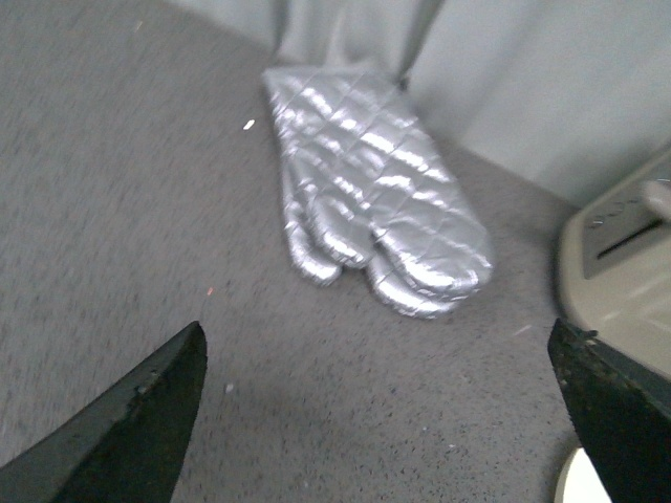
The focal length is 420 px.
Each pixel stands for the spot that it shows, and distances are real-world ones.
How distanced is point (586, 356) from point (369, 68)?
1.438ft

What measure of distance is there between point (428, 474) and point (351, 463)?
2.26 inches

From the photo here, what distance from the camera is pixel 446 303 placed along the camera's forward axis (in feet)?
1.14

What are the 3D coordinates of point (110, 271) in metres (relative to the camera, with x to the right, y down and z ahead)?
(-0.159, 0.010, 0.296)

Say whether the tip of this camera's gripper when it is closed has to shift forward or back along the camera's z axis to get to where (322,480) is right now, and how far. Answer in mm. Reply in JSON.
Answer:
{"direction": "forward", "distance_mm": 167}

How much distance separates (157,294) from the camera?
11.71 inches

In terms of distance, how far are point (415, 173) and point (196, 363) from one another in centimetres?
34.0

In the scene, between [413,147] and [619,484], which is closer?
[619,484]

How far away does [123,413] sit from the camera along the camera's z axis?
6.9 centimetres

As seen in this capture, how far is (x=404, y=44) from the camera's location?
0.43 m

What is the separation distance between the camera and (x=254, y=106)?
427mm

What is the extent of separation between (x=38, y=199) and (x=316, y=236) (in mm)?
207

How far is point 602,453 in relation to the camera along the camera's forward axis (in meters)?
0.08

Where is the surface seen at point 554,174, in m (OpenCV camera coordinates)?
(0.255, -0.097, 0.483)

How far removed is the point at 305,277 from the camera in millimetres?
342

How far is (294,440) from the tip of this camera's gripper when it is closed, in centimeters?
20.6

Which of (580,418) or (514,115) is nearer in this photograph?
(580,418)

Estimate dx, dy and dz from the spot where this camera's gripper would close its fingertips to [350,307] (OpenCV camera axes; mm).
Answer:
(2, 22, 239)

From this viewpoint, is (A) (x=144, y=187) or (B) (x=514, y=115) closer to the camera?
(A) (x=144, y=187)

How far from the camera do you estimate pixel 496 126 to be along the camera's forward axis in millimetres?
468

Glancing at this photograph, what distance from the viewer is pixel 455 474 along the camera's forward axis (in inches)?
11.74

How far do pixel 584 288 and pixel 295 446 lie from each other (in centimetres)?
28.6

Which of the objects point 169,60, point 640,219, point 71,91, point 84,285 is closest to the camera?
point 84,285

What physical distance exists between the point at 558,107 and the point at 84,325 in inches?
18.37

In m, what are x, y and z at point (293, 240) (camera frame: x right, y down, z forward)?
(-0.034, -0.014, 0.342)

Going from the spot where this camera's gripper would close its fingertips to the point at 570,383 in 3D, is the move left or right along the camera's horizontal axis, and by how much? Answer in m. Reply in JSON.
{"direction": "right", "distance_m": 0.041}

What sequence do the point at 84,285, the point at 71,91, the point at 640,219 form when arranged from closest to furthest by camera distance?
the point at 84,285
the point at 640,219
the point at 71,91
